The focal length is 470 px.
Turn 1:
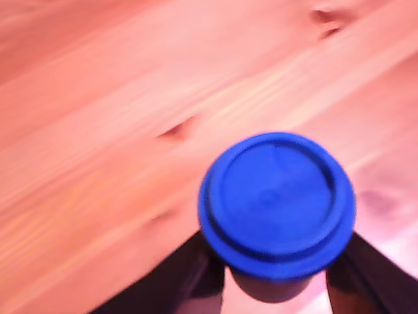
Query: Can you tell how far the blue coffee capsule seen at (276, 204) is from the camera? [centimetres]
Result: 9.3
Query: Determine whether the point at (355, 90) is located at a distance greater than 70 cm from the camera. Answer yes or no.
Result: No.
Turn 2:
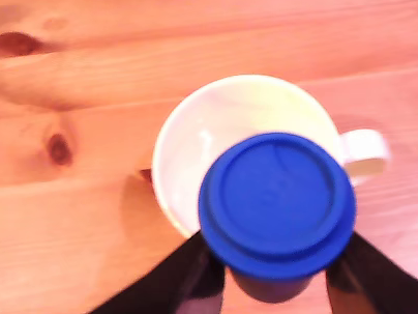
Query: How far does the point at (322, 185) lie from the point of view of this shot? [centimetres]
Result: 9.5
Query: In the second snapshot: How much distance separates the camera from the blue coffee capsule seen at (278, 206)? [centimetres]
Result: 9.3
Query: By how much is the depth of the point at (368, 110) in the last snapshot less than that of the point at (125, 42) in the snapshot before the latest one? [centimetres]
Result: 4.6
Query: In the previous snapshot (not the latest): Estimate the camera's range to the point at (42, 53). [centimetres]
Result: 33.4
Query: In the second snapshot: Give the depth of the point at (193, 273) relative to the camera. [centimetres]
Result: 10.1
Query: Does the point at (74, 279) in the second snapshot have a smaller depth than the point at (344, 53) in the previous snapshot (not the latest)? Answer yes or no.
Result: Yes.
